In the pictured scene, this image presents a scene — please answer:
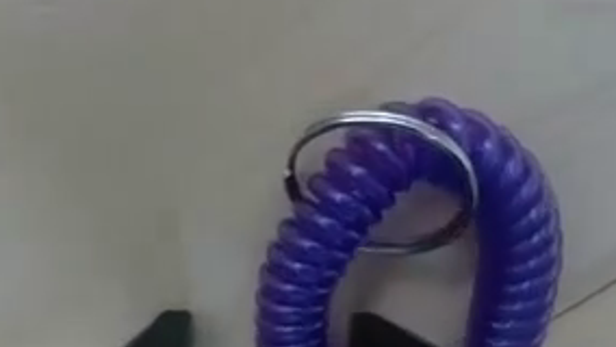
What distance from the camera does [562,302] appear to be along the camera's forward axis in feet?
0.306

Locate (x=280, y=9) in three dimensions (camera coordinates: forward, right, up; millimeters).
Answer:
(71, -3, 16)

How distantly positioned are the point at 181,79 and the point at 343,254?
1.08 inches

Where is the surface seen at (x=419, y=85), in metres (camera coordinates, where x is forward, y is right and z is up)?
(0.079, 0.012, 0.009)

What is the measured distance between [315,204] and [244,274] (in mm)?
13

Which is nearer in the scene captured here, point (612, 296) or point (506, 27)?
point (506, 27)

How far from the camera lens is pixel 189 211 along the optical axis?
0.081 meters

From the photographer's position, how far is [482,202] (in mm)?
83

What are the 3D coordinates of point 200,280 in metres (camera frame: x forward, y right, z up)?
(0.087, -0.014, -0.013)

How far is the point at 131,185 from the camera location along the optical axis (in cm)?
7.8

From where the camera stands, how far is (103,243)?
0.083m

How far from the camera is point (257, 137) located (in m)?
0.077

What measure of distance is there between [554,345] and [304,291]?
36mm

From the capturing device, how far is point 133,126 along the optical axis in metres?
0.075

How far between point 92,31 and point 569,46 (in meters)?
0.049

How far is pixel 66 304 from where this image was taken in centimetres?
8.6

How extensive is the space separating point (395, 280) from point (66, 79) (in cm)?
4.8

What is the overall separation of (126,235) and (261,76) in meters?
0.026

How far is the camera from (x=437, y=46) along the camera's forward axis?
0.075 meters
